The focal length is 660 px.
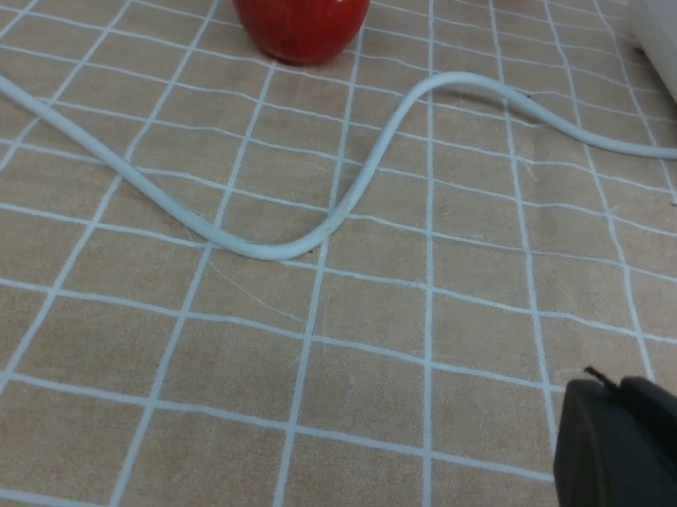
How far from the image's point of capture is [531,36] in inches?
19.19

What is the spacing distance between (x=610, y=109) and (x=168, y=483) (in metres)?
0.364

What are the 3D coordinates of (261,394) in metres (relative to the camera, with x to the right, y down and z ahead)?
(-0.028, 0.051, 0.238)

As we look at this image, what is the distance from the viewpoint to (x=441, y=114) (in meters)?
0.392

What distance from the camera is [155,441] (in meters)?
0.219

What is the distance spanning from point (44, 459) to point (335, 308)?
0.118 metres

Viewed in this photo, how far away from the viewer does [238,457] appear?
0.721 feet

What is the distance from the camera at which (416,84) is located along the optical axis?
41.0 centimetres

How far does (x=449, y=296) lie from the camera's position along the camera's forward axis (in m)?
0.288

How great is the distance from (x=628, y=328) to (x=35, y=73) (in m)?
0.317

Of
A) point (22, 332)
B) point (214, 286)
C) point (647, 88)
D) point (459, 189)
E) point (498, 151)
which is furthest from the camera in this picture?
point (647, 88)

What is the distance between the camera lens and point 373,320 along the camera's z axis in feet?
0.888

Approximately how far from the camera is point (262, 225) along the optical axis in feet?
0.976

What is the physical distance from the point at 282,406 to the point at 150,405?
0.148 ft

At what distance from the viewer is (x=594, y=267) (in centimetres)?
32.0

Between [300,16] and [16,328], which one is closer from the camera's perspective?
[16,328]

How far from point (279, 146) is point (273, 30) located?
0.080 metres

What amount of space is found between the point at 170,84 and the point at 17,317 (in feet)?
0.550

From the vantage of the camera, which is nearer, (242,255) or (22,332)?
(22,332)

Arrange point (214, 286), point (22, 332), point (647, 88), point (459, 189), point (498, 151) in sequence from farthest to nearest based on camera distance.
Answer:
point (647, 88) → point (498, 151) → point (459, 189) → point (214, 286) → point (22, 332)

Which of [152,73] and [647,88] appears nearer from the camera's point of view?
[152,73]

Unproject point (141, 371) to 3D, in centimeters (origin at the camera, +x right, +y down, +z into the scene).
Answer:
(-7.0, 4.2, 23.5)

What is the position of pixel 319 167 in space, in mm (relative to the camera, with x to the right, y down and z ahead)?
(-10, -43, 333)
